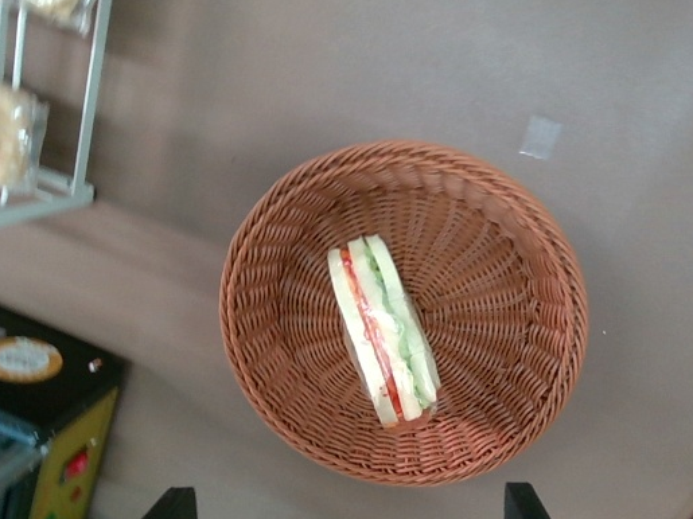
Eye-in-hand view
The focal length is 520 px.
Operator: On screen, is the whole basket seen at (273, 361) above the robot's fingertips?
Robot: Yes.
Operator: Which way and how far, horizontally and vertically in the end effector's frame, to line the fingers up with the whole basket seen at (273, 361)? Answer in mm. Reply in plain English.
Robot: Aligning the claw with the whole basket seen at (273, 361) in the gripper frame takes 87 mm left and 52 mm down.
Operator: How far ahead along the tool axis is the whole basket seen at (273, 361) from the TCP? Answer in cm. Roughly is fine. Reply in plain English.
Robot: Only counting the approach direction, the whole basket seen at (273, 361) is forward of the fingertip plane by 30 cm.
